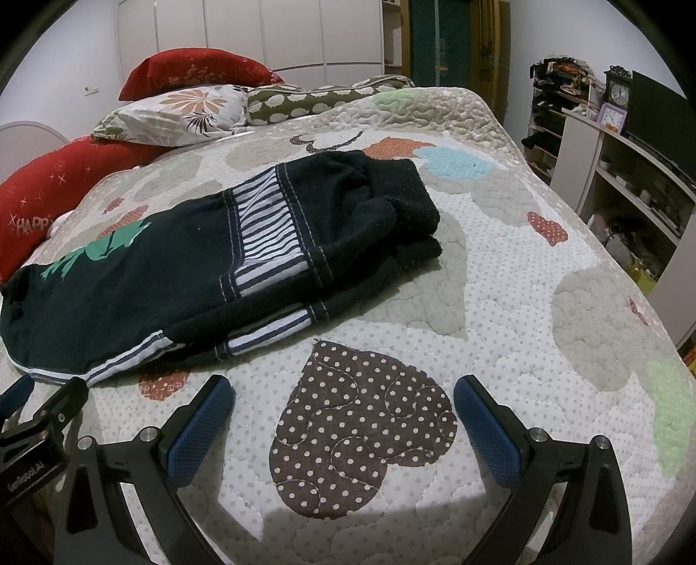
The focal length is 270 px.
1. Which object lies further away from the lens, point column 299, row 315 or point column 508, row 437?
That's point column 299, row 315.
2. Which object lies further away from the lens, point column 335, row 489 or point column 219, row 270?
That's point column 219, row 270.
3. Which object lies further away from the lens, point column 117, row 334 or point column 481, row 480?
That's point column 117, row 334.
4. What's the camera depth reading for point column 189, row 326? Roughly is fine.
Somewhere near 11 cm.
